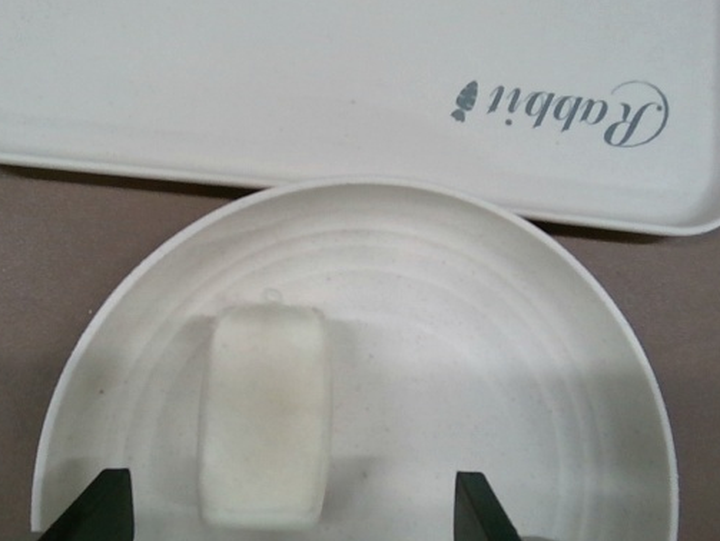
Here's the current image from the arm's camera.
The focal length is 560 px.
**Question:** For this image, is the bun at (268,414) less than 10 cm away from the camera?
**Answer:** no

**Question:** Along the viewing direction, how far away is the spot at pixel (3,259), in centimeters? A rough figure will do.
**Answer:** Looks like 18 cm.

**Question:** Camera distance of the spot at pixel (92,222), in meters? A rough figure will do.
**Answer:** Approximately 0.19 m.

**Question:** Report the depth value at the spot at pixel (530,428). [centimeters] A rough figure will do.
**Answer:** Its depth is about 20 cm.

